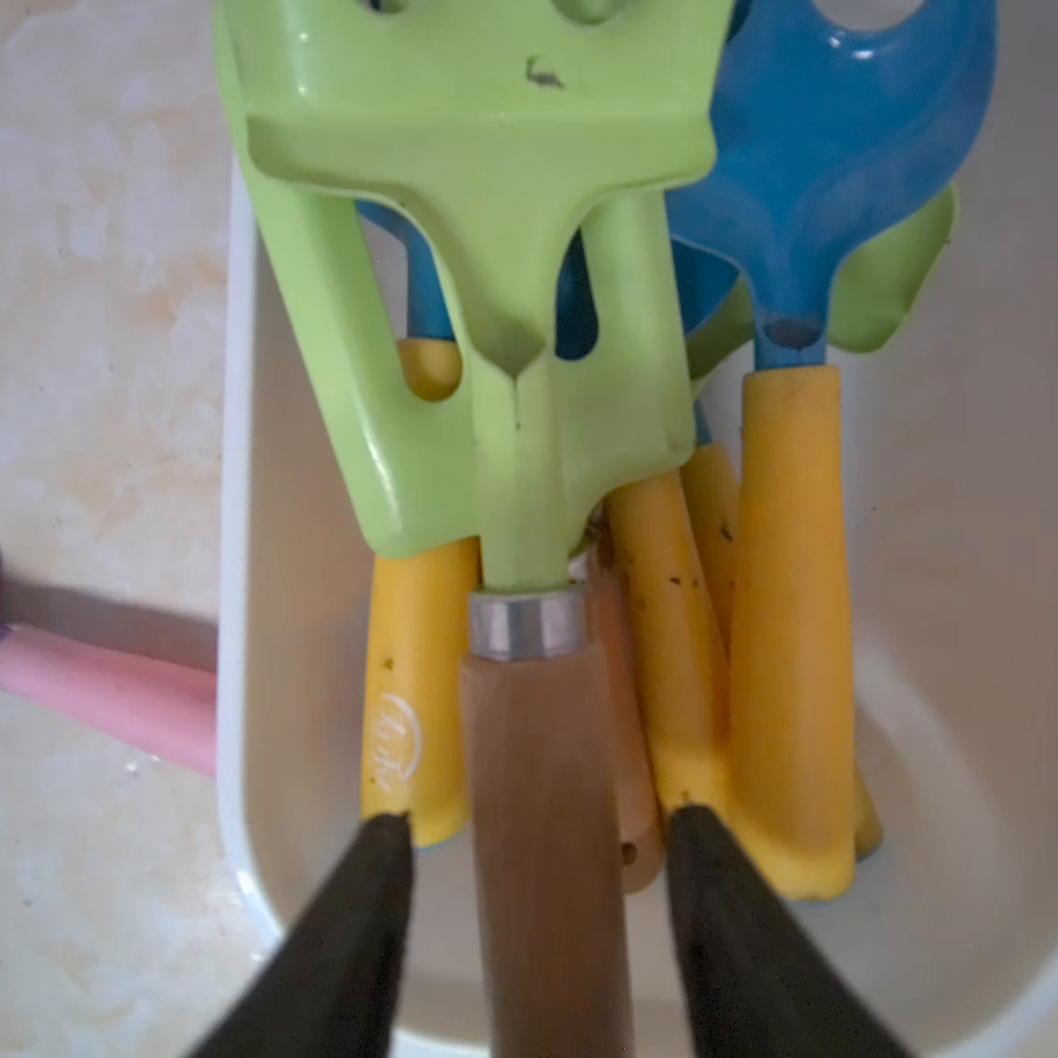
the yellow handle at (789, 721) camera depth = 4.6 in.
